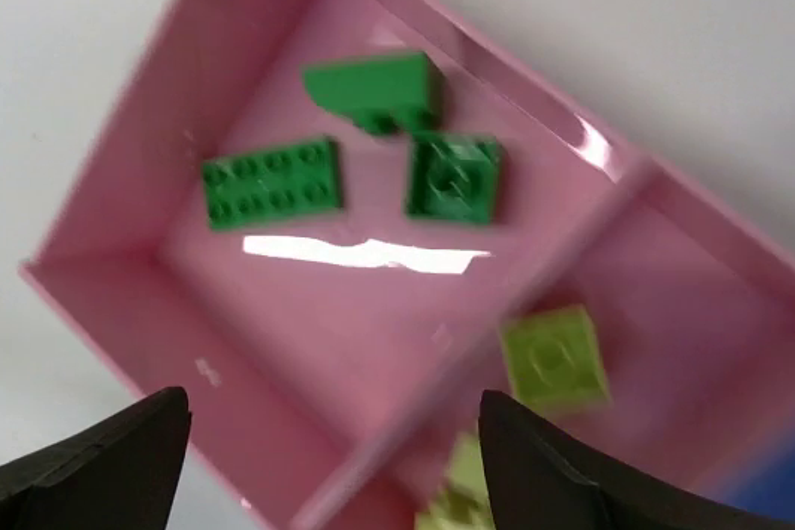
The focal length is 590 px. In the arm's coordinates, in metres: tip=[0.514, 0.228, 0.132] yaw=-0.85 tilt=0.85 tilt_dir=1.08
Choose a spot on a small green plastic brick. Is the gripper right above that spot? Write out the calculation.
Small green plastic brick: at (286, 182)
Where the gripper would land: (434, 354)
Gap right in the image ~ -0.062 m
Gap up in the image ~ 0.072 m
Image right, in the arm's axes = (cos(yaw), sin(yaw)) = (cos(-0.85), sin(-0.85)) = (0.660, -0.751)
Image up, in the arm's axes = (-sin(yaw), cos(yaw)) = (0.751, 0.660)
Move = gap right * image right + gap up * image up = -0.062 * (0.660, -0.751) + 0.072 * (0.751, 0.660) = (0.013, 0.094) m
Goal = tip + move = (0.514, 0.228) + (0.013, 0.094) = (0.527, 0.322) m
Length of the move = sqrt(0.013**2 + 0.094**2) = 0.095 m
Lined up (within 0.02 m)? 0.095 >= 0.02, so no
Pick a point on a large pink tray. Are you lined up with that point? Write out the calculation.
Large pink tray: at (332, 348)
Where the gripper would land: (434, 354)
Gap right in the image ~ -0.045 m
Gap up in the image ~ 0.000 m
Image right, in the arm's axes = (cos(yaw), sin(yaw)) = (cos(-0.85), sin(-0.85)) = (0.660, -0.751)
Image up, in the arm's axes = (-sin(yaw), cos(yaw)) = (0.751, 0.660)
Move = gap right * image right + gap up * image up = -0.045 * (0.660, -0.751) + 0.000 * (0.751, 0.660) = (-0.030, 0.034) m
Goal = tip + move = (0.514, 0.228) + (-0.030, 0.034) = (0.484, 0.262) m
Length of the move = sqrt((-0.030)**2 + 0.034**2) = 0.045 m
Lined up (within 0.02 m)? 0.045 >= 0.02, so no
